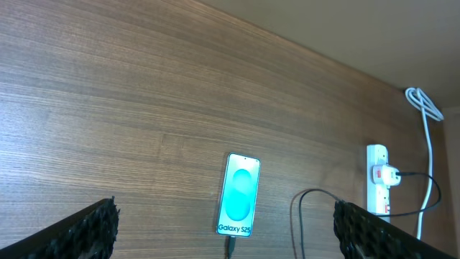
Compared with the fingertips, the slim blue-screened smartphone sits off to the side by 16 mm right.
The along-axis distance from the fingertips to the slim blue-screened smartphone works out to 264 mm.
